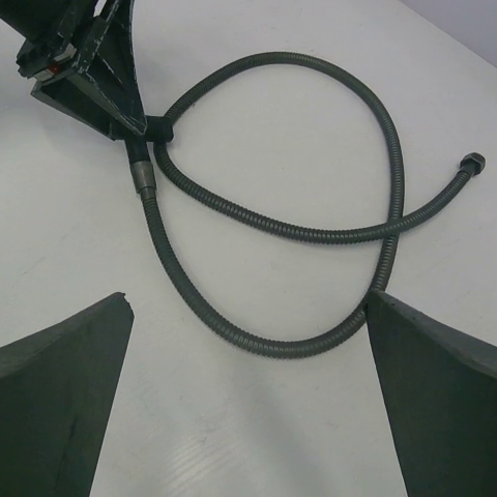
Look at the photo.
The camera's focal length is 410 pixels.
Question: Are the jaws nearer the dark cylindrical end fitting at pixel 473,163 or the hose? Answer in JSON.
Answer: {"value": "hose"}

